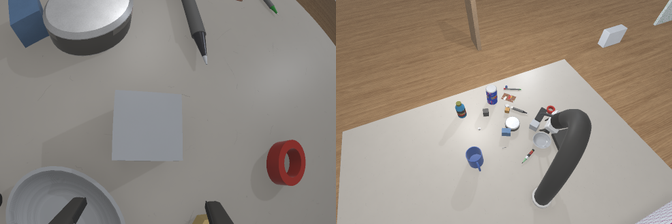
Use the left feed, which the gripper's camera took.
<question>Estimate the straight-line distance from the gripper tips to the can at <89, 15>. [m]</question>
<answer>The gap is 0.147 m.</answer>
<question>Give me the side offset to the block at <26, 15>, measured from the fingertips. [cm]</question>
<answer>10.9 cm left, approximately.</answer>
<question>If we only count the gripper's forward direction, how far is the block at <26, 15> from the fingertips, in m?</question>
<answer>About 0.060 m, forward only.</answer>
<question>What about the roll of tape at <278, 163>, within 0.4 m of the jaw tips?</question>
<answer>yes</answer>
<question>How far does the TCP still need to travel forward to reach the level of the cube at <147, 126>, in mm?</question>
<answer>Something like 39 mm.</answer>
